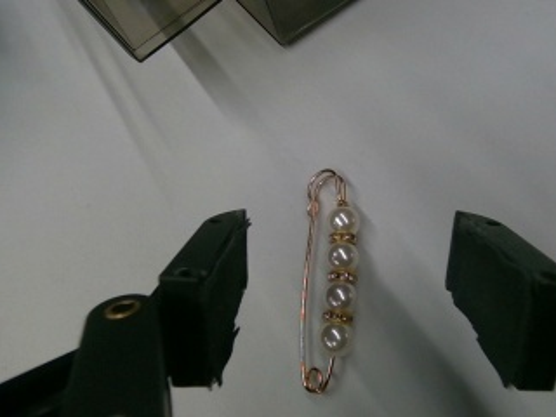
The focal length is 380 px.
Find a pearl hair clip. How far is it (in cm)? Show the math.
Position in the image: (343, 256)
Opposite edges: (322, 392), (336, 172)
Size in pixels = √((336 − 322)² + (392 − 172)²) = 220 px
Real size ≈ 7.6 cm
Depth = focal length × real size ÷ size in pixels = 380 × 7.6 ÷ 220 = 13.1 cm
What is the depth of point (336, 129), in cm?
15.5
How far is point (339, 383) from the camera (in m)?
0.118
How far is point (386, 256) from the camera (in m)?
0.130
